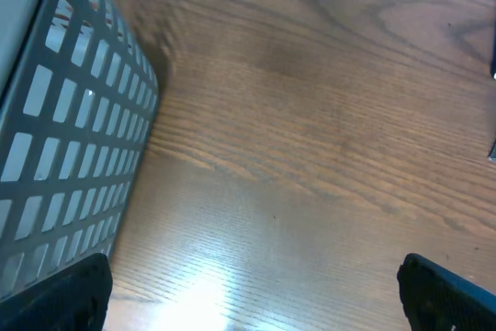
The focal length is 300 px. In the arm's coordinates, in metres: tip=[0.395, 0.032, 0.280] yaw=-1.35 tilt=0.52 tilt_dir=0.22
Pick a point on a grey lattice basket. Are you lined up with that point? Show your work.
Grey lattice basket: pixel (52, 136)
Going straight down, the gripper lands at: (250, 207)
Error right in the picture ≈ -0.120 m
Error up in the picture ≈ 0.057 m
Picture right, in the arm's axes = (cos(yaw), sin(yaw)) = (cos(-1.35), sin(-1.35)) = (0.219, -0.976)
Picture up, in the arm's axes = (-sin(yaw), cos(yaw)) = (0.976, 0.219)
Move = error right × picture right + error up × picture up = -0.120 × (0.219, -0.976) + 0.057 × (0.976, 0.219) = (0.029, 0.130) m
New position = tip + move = (0.395, 0.032) + (0.029, 0.130) = (0.424, 0.162) m
Distance to move = √(0.029² + 0.130²) = 0.133 m
Lined up (within 0.02 m)? 0.133 ≥ 0.02, so no
